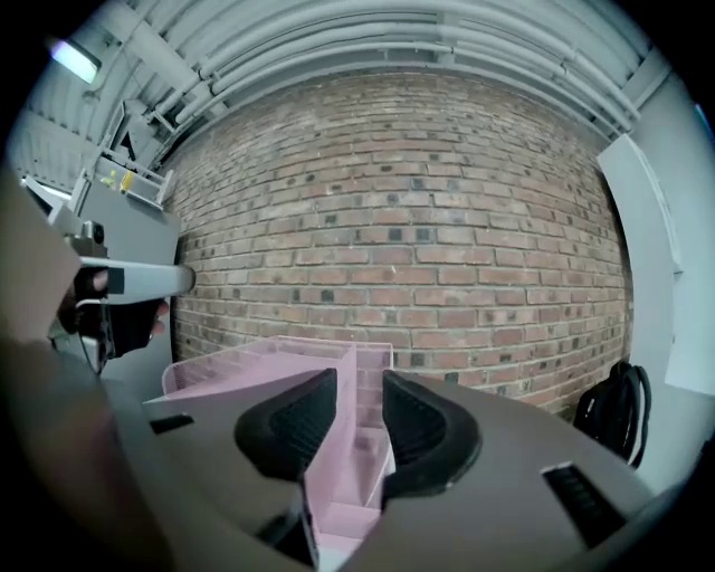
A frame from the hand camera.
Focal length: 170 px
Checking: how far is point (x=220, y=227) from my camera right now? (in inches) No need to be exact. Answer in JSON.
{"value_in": 23}
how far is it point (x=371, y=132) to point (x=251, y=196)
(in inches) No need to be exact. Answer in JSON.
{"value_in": 21}
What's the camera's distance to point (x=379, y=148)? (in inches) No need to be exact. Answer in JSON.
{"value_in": 20}
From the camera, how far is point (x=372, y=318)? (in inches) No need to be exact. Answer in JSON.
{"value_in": 18}
